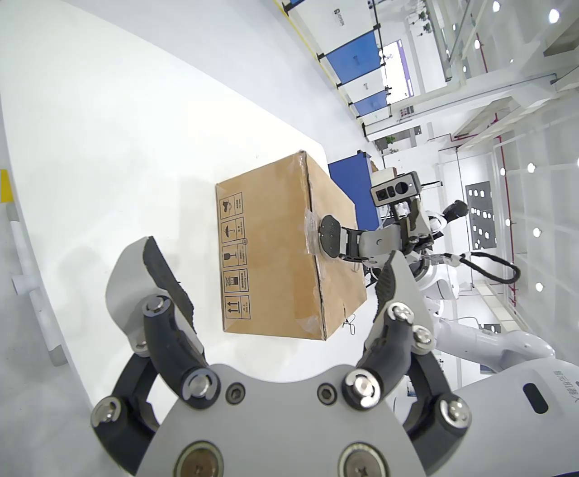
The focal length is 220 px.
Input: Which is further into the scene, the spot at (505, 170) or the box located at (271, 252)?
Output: My answer is the spot at (505, 170).
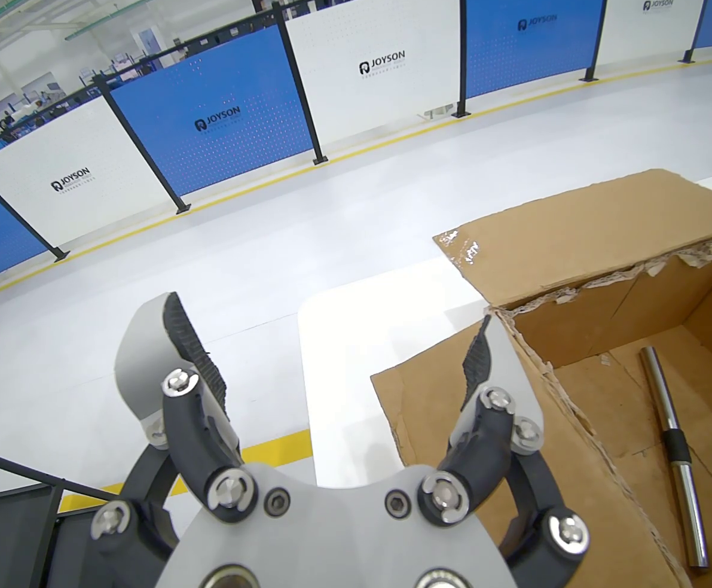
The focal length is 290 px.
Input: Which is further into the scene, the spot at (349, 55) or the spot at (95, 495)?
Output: My answer is the spot at (349, 55).
